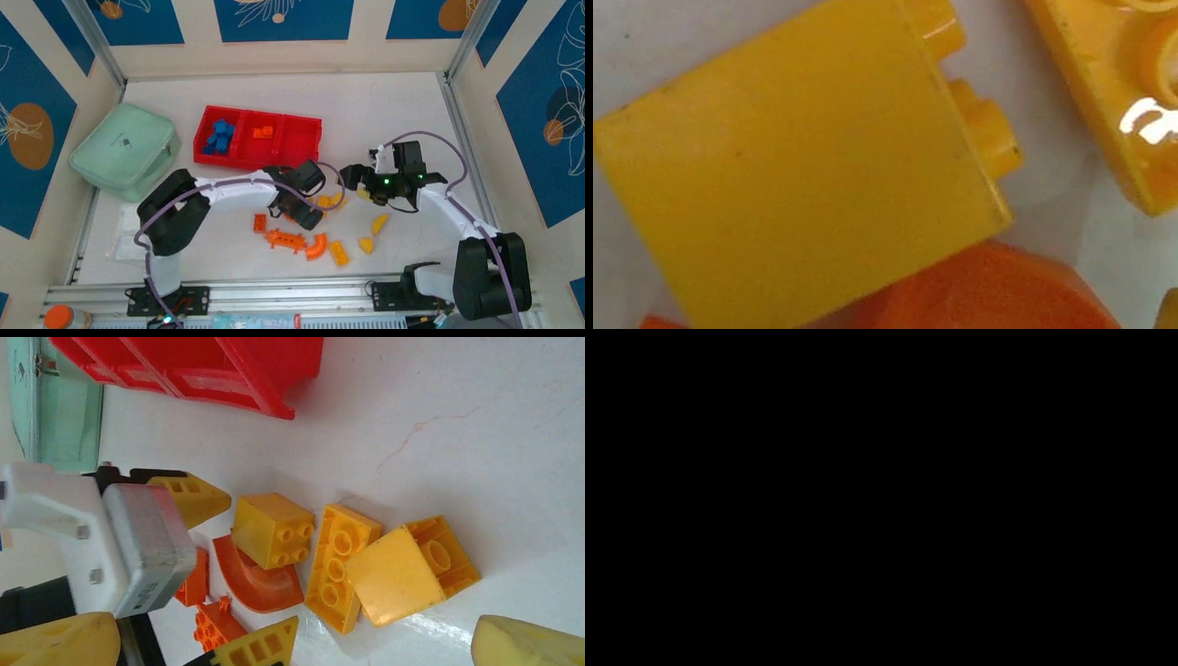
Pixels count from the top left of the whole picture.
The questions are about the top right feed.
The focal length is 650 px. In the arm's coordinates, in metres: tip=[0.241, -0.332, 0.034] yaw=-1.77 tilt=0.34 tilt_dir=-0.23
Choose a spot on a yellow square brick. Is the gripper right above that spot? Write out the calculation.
Yellow square brick: at (791, 160)
Going straight down, the gripper lands at: (827, 296)
Gap right in the picture: about -0.004 m
Gap up in the picture: about 0.029 m
Picture right, in the arm's axes = (cos(yaw), sin(yaw)) = (cos(-1.77), sin(-1.77)) = (-0.198, -0.980)
Picture up, in the arm's axes = (-sin(yaw), cos(yaw)) = (0.980, -0.198)
Move = gap right * picture right + gap up * picture up = -0.004 * (-0.198, -0.980) + 0.029 * (0.980, -0.198) = (0.029, -0.002) m
New position = tip + move = (0.241, -0.332) + (0.029, -0.002) = (0.270, -0.334) m
Length of the move = sqrt(0.029^2 + (-0.002)^2) = 0.029 m
Lined up (within 0.02 m)? 0.029 >= 0.02, so no
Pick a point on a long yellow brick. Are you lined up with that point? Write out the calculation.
Long yellow brick: at (1147, 10)
Going straight down, the gripper lands at: (827, 296)
Gap right in the picture: about 0.043 m
Gap up in the picture: about 0.044 m
Picture right, in the arm's axes = (cos(yaw), sin(yaw)) = (cos(-1.77), sin(-1.77)) = (-0.198, -0.980)
Picture up, in the arm's axes = (-sin(yaw), cos(yaw)) = (0.980, -0.198)
Move = gap right * picture right + gap up * picture up = 0.043 * (-0.198, -0.980) + 0.044 * (0.980, -0.198) = (0.035, -0.051) m
New position = tip + move = (0.241, -0.332) + (0.035, -0.051) = (0.276, -0.383) m
Length of the move = sqrt(0.035^2 + (-0.051)^2) = 0.062 m
Lined up (within 0.02 m)? 0.062 >= 0.02, so no
